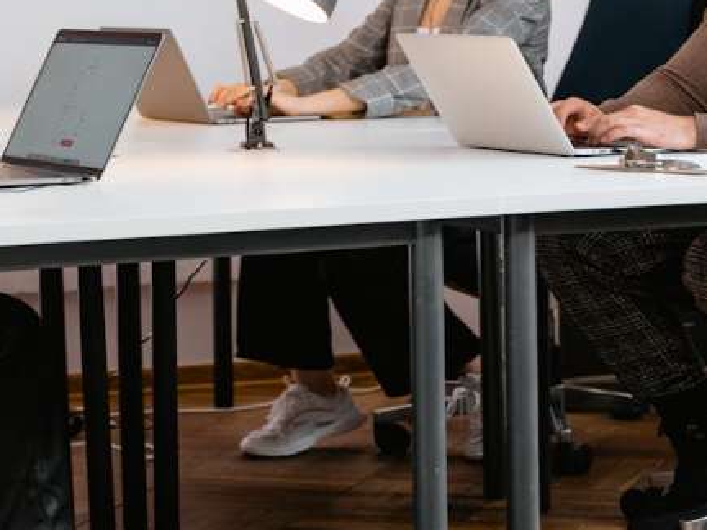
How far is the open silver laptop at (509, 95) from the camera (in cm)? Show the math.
Edge pixels: (399, 35), (611, 152)
Physical size ≈ 36.1 cm
Apparent size = √((611 - 399)² + (152 - 35)²) = 242 px
Focal length ≈ 1990 px
Distance = focal length · physical size / apparent size = 1990 · 36.1 / 242 = 296.9 cm
